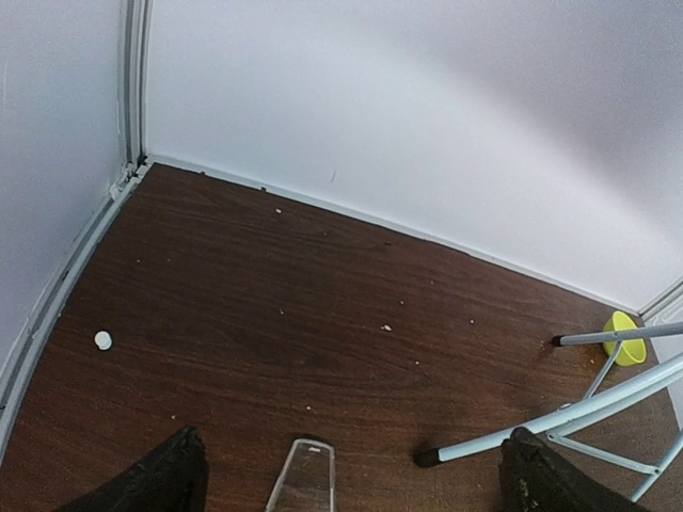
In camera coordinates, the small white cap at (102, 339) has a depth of 287 mm.
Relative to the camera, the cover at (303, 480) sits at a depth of 285 mm.
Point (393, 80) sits 402 mm from the camera.
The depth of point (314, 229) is 486 mm.
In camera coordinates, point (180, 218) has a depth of 419 mm.
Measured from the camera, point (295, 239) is 464 mm away.
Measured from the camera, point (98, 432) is 241 mm away.
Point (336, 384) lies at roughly 360 mm from the camera.
